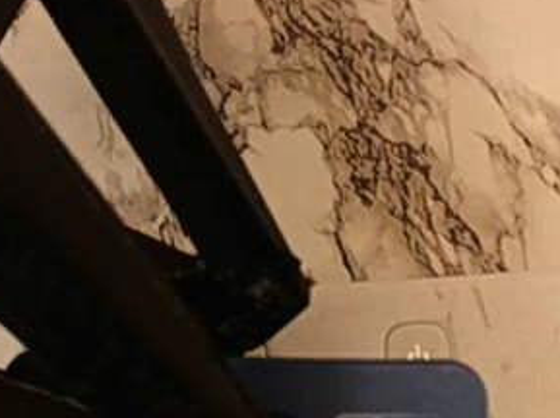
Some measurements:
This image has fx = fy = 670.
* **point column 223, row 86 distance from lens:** 0.20 m.
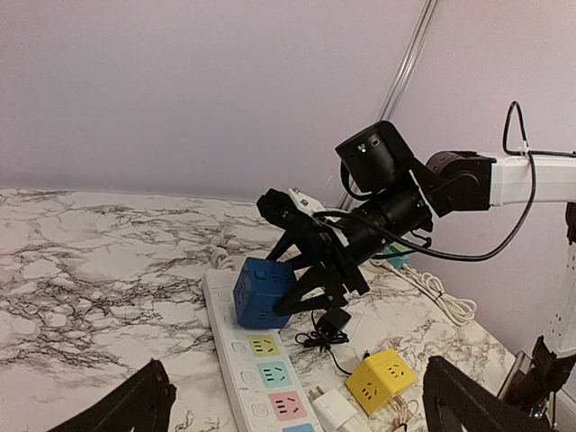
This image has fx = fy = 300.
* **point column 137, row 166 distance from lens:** 0.60 m.
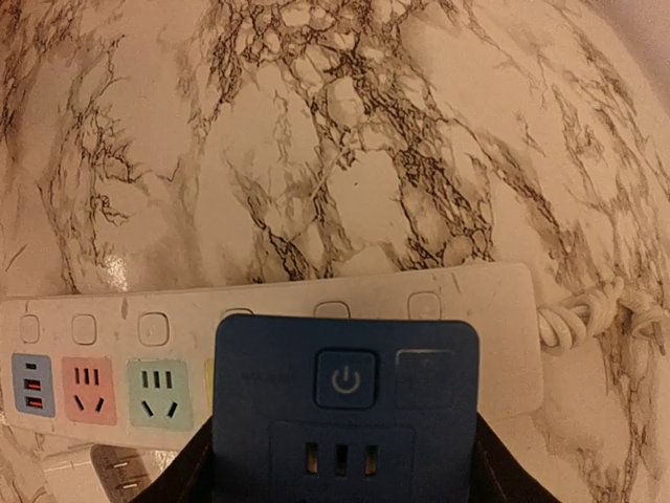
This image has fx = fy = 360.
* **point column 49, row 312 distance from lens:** 0.15 m.
